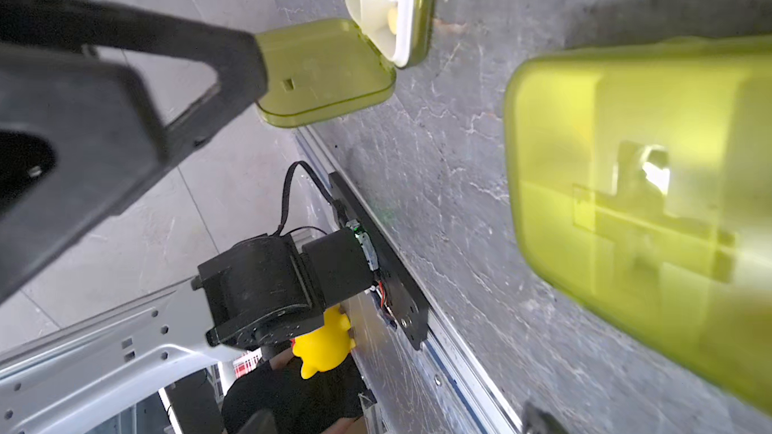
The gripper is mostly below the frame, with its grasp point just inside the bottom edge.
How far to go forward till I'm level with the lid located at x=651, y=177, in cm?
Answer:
1.4 cm more.
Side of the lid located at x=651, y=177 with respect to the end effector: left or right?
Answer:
Should be right.
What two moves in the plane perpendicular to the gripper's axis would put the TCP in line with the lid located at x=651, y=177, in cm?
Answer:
It's 5.1 cm right and 5.8 cm up in the gripper's frame.
